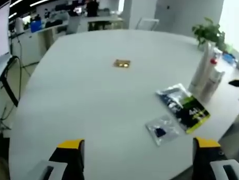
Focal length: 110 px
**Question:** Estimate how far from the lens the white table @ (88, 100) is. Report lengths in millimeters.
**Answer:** 297

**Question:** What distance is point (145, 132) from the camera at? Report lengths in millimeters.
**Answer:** 227

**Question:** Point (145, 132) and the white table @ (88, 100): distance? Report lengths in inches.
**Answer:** 6.8

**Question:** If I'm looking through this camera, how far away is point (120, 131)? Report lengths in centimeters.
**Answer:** 22.9

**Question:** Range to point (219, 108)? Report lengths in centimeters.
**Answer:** 26.0

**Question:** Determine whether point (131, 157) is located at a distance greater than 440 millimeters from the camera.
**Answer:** no

